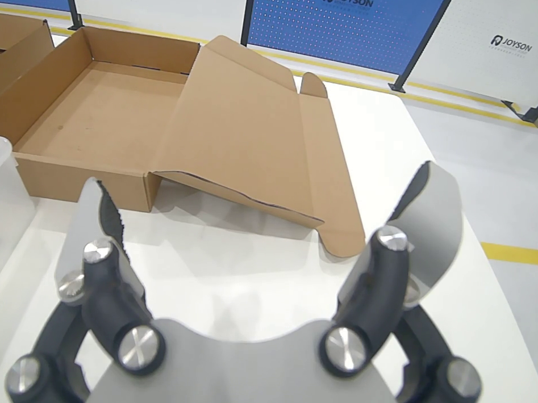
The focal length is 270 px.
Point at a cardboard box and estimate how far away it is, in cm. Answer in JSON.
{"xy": [113, 107], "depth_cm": 42.8}
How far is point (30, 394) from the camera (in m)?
0.054
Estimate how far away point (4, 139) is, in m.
0.234
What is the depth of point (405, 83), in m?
2.505
